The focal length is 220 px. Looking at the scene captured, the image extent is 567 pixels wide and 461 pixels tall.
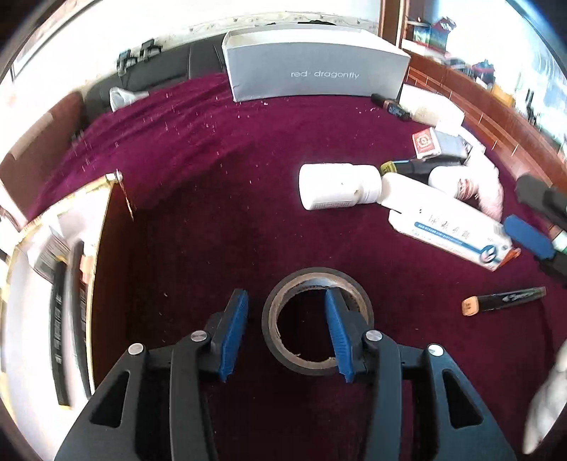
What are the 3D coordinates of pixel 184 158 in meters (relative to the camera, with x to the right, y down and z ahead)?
(-0.108, -0.088, 0.206)

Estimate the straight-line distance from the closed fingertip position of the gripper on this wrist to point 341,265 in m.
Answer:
0.042

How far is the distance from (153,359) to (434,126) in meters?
0.424

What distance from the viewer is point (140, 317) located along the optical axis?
0.386 ft

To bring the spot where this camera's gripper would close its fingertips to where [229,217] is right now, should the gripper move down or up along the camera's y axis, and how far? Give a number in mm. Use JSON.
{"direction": "up", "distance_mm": 52}

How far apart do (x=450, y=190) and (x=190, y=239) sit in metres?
0.217

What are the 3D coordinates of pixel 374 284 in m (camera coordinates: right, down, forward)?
(0.057, 0.029, 0.129)

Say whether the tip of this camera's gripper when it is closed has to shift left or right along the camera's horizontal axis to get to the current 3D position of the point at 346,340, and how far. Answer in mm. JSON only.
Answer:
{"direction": "right", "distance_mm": 25}

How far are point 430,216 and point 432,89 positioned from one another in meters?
1.092

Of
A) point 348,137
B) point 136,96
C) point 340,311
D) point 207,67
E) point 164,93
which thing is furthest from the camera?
point 207,67

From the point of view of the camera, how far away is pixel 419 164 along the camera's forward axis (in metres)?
0.157

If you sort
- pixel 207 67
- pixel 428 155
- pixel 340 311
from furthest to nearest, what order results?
pixel 207 67
pixel 428 155
pixel 340 311

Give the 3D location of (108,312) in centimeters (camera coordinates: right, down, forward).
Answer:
(-10.2, 4.2, 9.0)

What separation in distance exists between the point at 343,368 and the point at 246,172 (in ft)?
0.560

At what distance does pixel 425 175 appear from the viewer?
164mm

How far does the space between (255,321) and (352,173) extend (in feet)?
0.382

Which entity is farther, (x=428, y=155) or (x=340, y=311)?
(x=428, y=155)

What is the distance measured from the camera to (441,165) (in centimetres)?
15.7

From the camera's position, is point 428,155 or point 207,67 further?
point 207,67

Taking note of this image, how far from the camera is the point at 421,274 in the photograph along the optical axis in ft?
0.428

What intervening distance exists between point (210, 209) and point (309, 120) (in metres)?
0.172

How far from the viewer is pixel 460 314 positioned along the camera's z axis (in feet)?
0.364

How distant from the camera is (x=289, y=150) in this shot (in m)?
0.205

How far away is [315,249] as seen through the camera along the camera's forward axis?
144mm

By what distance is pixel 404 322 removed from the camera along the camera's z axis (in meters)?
0.114

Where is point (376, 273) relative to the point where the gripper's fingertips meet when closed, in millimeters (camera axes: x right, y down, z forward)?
(61, -13, 2)
